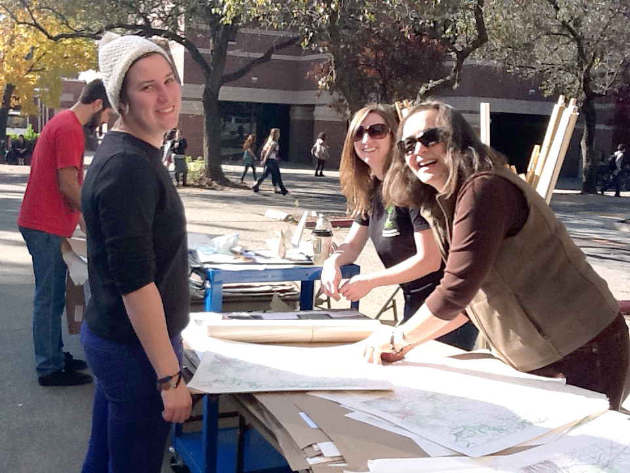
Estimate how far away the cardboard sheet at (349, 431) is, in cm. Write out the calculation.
Endpoints: (300, 394), (427, 456)
Real span ≈ 34.1 cm
Span in pixels = √((427 − 300)² + (456 − 394)²) = 141 px
Focal length ≈ 730 px
Distance from the camera = focal length × real span ÷ span in pixels = 730 × 34.1 ÷ 141 = 176.5 cm
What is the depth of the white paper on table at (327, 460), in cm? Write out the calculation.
Endpoints: (307, 461), (342, 458)
Real span ≈ 8.1 cm
Span in pixels = √((342 − 307)² + (461 − 458)²) = 35 px
Distance from the camera = focal length × real span ÷ span in pixels = 730 × 8.1 ÷ 35 = 168.9 cm
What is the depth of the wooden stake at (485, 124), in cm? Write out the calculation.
Endpoints: (485, 102), (485, 144)
Real span ≈ 18.4 cm
Span in pixels = 144 − 102 = 42 px
Distance from the camera = focal length × real span ÷ span in pixels = 730 × 18.4 ÷ 42 = 319.8 cm
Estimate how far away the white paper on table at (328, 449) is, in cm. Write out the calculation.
Endpoints: (316, 444), (341, 455)
Real span ≈ 6.5 cm
Span in pixels = √((341 − 316)² + (455 − 444)²) = 27 px
Distance from the camera = focal length × real span ÷ span in pixels = 730 × 6.5 ÷ 27 = 175.7 cm
